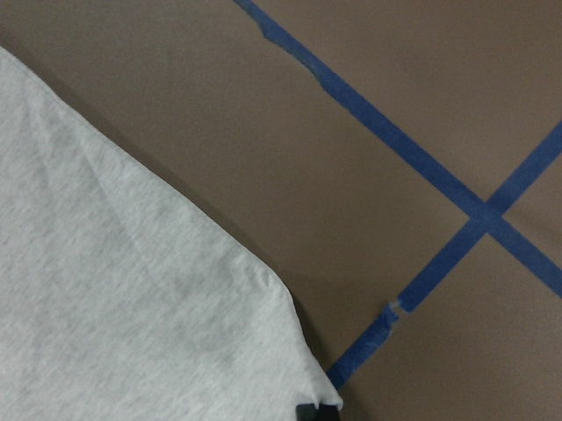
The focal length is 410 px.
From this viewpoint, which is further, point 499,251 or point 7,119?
point 7,119

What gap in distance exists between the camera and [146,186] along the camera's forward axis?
0.208 metres

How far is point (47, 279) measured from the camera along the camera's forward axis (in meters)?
0.216

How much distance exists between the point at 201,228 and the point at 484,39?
0.168 meters

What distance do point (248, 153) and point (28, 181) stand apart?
4.74 inches

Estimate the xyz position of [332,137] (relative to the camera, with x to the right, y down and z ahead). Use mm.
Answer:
(25, -36, 204)

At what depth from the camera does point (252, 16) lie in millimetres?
210

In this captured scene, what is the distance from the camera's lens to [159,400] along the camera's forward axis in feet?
0.683

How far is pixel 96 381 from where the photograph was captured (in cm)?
21.2

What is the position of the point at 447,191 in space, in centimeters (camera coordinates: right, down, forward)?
(8.0, -0.9, 19.8)

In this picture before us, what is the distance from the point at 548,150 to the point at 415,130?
0.205 ft

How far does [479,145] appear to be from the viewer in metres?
0.197

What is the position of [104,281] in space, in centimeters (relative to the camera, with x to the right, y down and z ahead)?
(-9.3, 3.8, 21.2)

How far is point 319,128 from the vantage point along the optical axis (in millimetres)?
205

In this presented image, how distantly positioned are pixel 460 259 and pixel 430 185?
0.038 m

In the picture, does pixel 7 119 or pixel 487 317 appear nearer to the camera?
pixel 487 317

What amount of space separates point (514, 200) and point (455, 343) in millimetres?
74

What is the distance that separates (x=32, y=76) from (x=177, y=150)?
0.091 meters

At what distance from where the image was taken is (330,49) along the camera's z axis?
0.205 m

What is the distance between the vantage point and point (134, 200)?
209 millimetres
